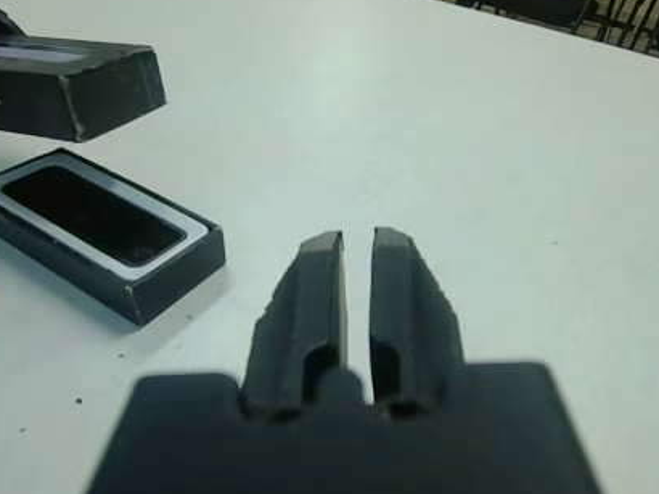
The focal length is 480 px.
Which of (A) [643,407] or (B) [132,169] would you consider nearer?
(A) [643,407]

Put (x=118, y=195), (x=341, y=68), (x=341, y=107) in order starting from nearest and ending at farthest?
1. (x=118, y=195)
2. (x=341, y=107)
3. (x=341, y=68)

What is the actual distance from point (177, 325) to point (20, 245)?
8.3 cm

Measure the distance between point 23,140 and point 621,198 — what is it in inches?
14.20

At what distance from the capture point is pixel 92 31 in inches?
17.27

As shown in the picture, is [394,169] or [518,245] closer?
[518,245]

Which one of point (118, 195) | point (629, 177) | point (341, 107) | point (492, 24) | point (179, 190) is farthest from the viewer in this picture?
point (492, 24)

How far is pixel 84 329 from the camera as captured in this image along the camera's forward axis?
188 mm

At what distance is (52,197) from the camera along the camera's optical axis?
0.705ft

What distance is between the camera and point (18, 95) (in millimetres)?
199

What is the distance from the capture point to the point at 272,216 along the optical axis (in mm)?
250

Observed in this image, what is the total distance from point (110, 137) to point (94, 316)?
0.493ft

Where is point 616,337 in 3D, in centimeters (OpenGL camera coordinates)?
(12.4, -3.9, -19.9)

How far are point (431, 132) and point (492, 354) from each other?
0.627 feet

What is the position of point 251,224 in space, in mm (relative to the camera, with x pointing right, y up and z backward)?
(-39, 11, -244)

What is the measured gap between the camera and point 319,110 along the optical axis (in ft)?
1.142

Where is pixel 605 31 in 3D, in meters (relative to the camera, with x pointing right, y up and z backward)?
(1.191, 0.931, -2.019)

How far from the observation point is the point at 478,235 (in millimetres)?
248

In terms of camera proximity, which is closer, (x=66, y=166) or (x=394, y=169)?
(x=66, y=166)

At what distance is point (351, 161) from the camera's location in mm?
297

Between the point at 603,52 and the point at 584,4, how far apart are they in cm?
174.5

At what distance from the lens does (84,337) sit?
0.185 meters

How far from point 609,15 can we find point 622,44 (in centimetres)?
13.8
